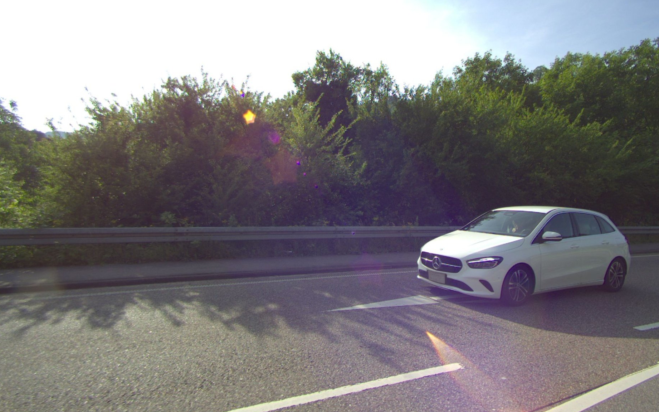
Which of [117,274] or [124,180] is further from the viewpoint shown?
[124,180]

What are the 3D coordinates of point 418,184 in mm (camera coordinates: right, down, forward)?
(3198, -733, 12600)

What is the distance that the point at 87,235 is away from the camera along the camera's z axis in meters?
7.35

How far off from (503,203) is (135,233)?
13257 millimetres

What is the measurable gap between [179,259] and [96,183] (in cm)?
386

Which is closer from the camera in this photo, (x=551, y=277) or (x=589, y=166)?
(x=551, y=277)

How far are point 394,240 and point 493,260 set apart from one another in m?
4.80

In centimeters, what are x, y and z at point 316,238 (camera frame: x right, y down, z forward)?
(-37, 88, 983)

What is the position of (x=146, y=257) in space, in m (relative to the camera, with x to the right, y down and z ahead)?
(-3.96, 1.08, 7.68)

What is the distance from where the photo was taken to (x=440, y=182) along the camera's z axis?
11.9 metres

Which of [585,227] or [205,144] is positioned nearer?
[585,227]

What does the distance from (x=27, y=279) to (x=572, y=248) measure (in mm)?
9225

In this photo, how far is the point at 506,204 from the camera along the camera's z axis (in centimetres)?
1449

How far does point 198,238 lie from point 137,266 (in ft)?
4.82

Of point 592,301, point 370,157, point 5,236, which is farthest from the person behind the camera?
point 370,157

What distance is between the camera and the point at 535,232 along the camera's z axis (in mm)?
6288

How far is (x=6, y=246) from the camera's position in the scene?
23.5 feet

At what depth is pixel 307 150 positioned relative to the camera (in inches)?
483

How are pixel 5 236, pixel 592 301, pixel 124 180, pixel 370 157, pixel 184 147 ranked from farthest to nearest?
pixel 370 157 → pixel 184 147 → pixel 124 180 → pixel 5 236 → pixel 592 301

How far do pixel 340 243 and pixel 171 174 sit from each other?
16.9ft

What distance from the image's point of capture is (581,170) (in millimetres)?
16680

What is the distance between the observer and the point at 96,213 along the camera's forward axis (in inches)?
355

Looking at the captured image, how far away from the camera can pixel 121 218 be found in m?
9.29
